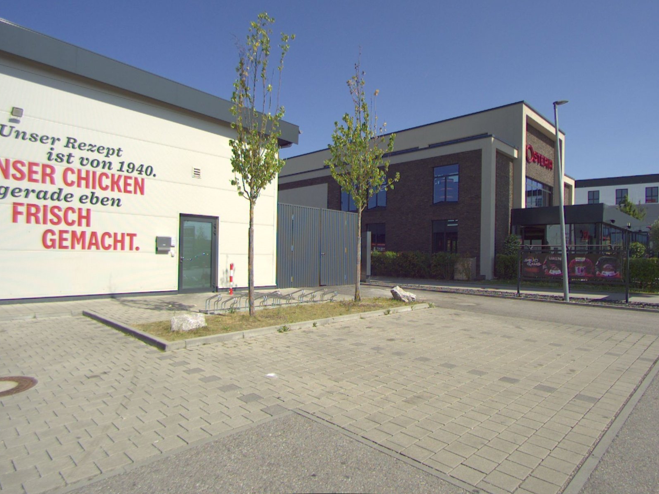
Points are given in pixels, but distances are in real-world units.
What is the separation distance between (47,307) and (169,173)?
4841 millimetres

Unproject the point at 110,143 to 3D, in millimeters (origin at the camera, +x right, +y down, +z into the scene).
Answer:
(-5788, -2641, 10804)

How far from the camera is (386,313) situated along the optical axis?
29.7 feet

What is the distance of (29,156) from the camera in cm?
956

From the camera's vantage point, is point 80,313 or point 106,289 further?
point 106,289

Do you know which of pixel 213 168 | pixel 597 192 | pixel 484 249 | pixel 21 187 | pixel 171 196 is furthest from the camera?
pixel 597 192

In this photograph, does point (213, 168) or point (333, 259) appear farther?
point (333, 259)

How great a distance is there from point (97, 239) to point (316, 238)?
791 cm

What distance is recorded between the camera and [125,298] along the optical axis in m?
10.2

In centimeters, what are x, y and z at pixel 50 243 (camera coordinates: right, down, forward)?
(-674, -7, 988)

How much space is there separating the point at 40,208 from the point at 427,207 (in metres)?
18.0

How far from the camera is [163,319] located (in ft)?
24.2

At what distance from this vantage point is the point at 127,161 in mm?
11089

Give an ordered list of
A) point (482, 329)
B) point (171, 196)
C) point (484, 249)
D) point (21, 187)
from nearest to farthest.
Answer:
point (482, 329)
point (21, 187)
point (171, 196)
point (484, 249)

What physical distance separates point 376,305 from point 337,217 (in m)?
7.89

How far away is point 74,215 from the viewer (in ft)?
33.5

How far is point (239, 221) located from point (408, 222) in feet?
41.2

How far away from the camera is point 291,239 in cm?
1537

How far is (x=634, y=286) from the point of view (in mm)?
15258

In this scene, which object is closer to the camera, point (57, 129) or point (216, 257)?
point (57, 129)

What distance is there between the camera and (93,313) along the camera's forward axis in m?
8.10

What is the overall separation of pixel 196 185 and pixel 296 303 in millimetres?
5460

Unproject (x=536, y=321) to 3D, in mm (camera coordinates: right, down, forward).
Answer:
(4360, 1505, 8494)
